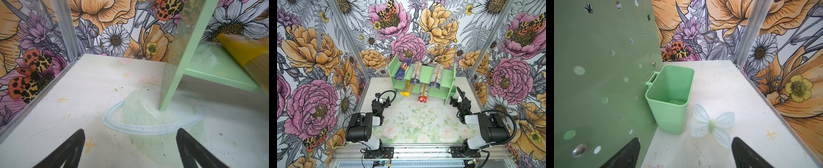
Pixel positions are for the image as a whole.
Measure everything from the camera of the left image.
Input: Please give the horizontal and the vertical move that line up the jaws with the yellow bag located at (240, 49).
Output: Right: 21.9 centimeters, up: 5.6 centimeters.
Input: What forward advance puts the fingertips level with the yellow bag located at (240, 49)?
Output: Roughly 12.9 centimeters.
